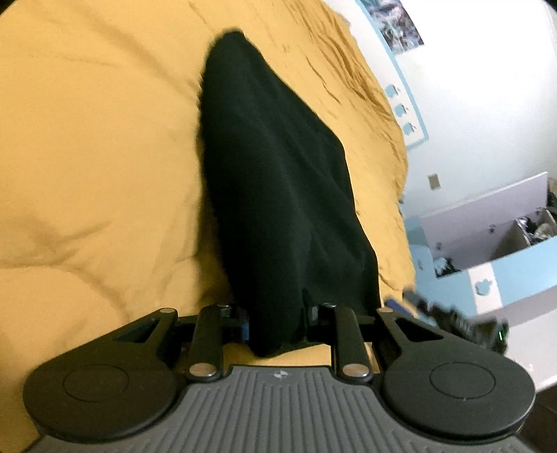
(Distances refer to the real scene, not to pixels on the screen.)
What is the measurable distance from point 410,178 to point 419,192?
0.20m

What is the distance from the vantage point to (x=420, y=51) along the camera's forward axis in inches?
58.76

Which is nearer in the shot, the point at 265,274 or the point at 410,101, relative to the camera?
the point at 265,274

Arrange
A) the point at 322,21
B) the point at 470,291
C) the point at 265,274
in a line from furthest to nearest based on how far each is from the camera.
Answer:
the point at 470,291 > the point at 322,21 > the point at 265,274

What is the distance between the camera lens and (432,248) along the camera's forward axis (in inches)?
88.28

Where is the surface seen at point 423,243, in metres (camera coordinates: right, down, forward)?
(1.369, 0.069, 2.277)

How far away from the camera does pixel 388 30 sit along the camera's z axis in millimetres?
1453

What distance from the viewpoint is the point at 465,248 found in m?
2.14

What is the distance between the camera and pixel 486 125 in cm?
168.4

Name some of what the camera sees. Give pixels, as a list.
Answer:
- yellow bedcover (104,139)
- black garment (278,181)

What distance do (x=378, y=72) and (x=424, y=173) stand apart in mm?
1058

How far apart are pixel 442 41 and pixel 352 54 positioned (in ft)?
3.10

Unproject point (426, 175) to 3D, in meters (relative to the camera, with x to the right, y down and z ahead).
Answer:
(1.400, -0.588, 2.224)

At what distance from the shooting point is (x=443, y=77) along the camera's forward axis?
1572 millimetres

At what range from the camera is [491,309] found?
1.42m

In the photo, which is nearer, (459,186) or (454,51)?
(454,51)

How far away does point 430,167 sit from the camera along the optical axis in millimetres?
2158

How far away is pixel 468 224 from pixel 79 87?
2.59m
